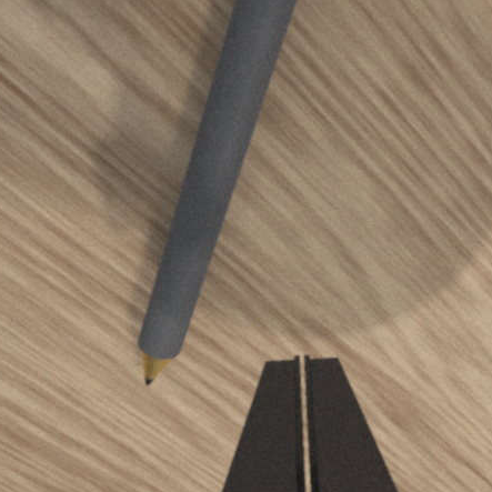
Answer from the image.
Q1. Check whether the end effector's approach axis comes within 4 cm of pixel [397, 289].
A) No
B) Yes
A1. B

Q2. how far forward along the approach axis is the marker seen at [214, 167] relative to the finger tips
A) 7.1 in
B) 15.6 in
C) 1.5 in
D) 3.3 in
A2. C

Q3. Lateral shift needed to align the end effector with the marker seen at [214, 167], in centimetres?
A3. 1.7 cm left

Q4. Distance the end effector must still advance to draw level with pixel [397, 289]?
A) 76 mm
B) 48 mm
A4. B

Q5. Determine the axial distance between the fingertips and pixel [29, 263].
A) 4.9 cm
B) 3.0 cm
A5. A

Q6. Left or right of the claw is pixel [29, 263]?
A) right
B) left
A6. B

